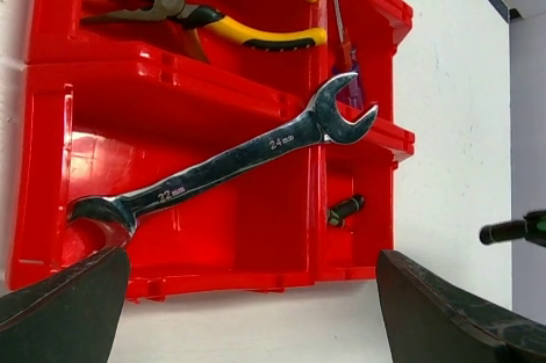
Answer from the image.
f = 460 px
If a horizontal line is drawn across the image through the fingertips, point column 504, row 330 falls below it.
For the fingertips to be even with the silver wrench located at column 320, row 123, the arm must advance 6 in.
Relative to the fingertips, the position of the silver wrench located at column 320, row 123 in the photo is higher.
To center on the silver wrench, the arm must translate right.
